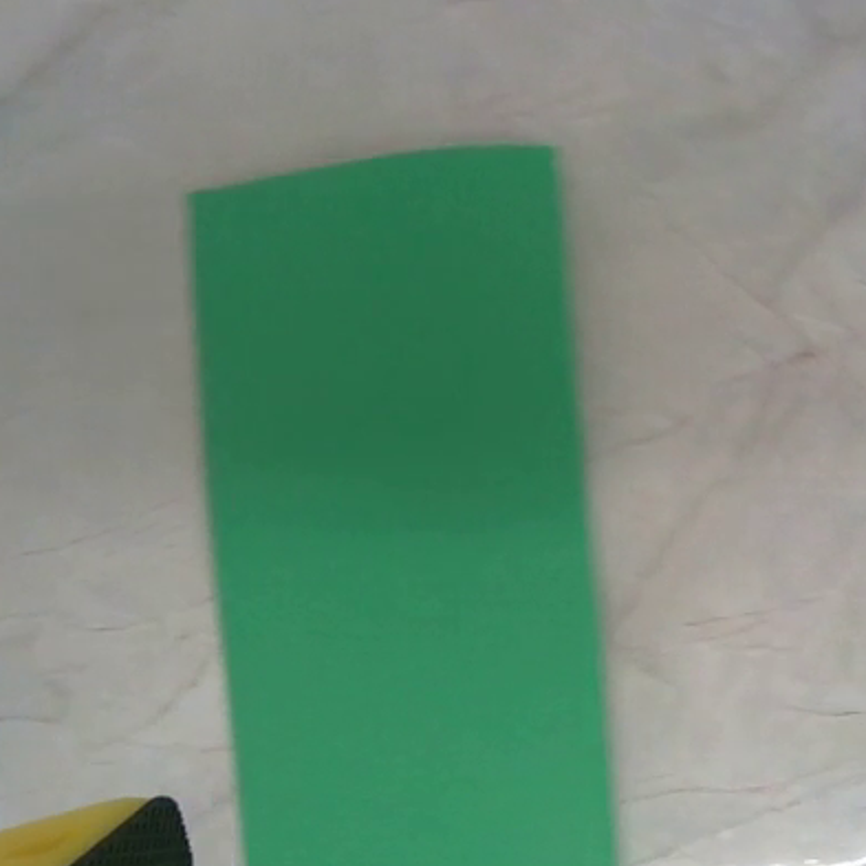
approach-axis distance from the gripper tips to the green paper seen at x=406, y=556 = 0.122 meters
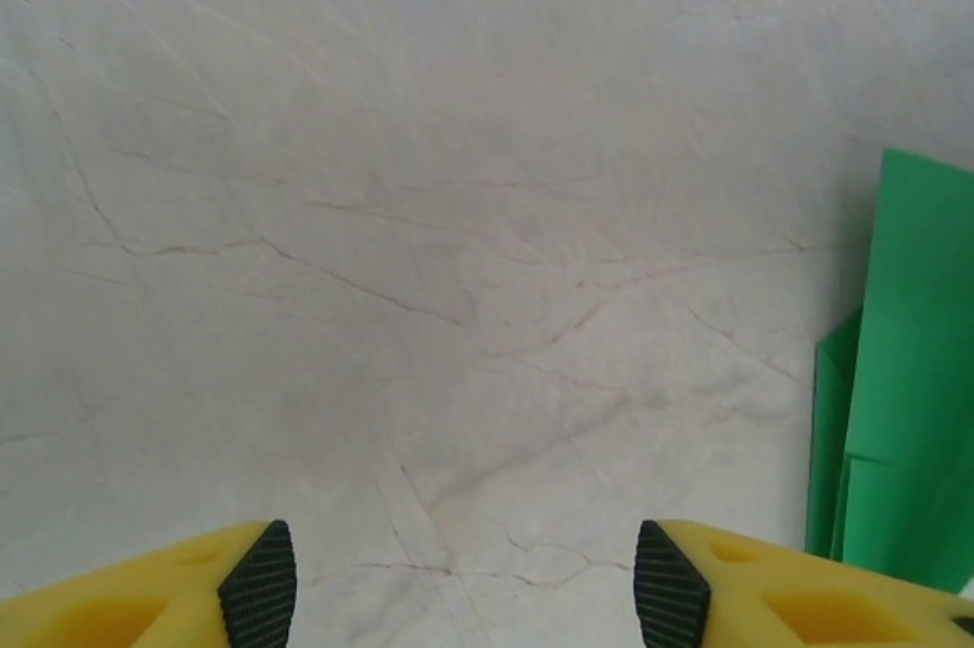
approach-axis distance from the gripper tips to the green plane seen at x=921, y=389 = 0.098 meters
